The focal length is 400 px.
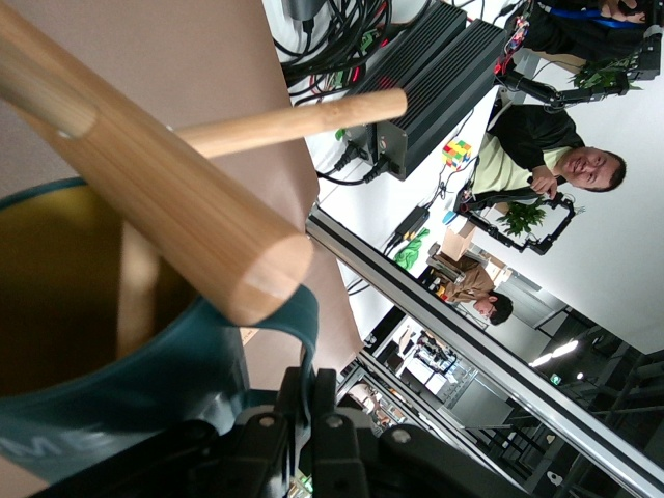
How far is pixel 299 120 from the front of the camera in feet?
0.39

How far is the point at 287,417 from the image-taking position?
4.95 inches

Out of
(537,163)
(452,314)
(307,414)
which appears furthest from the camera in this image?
(537,163)

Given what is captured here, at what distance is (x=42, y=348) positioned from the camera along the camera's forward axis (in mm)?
132

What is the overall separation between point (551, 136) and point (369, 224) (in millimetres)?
1210

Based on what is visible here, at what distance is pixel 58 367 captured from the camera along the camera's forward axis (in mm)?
135

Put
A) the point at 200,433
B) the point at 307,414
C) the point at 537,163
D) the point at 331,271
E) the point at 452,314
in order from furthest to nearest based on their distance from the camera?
1. the point at 537,163
2. the point at 331,271
3. the point at 452,314
4. the point at 307,414
5. the point at 200,433

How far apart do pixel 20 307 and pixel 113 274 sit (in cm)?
2.9

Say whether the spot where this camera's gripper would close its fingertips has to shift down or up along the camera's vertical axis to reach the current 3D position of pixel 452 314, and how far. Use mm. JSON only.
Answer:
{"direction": "down", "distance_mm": 29}

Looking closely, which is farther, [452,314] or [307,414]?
[452,314]

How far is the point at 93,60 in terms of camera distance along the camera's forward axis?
30.3 centimetres

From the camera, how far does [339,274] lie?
100.8 cm

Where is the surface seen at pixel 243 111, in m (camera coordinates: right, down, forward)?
(-0.103, -0.158, 0.447)

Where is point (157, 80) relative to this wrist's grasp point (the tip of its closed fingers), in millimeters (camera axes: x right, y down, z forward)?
(-146, -214, 187)

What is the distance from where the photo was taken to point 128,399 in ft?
0.32

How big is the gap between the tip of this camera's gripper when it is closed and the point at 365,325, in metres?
1.49

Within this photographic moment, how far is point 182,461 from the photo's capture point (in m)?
0.10

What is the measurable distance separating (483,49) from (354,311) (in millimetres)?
928

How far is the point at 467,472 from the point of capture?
96 mm

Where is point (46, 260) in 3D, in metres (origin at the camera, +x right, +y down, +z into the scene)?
(-0.093, 0.002, 0.128)

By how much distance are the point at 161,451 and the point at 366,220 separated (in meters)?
0.88

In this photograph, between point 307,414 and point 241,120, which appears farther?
point 307,414

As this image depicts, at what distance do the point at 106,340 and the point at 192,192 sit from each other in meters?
0.09

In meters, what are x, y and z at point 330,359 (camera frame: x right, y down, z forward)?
(-0.018, 0.388, 1.473)

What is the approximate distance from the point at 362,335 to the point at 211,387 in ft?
5.32

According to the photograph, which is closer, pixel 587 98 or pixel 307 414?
pixel 307 414

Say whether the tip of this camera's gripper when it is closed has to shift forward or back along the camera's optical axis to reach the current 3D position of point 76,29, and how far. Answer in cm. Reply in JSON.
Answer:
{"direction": "forward", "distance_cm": 11.9}
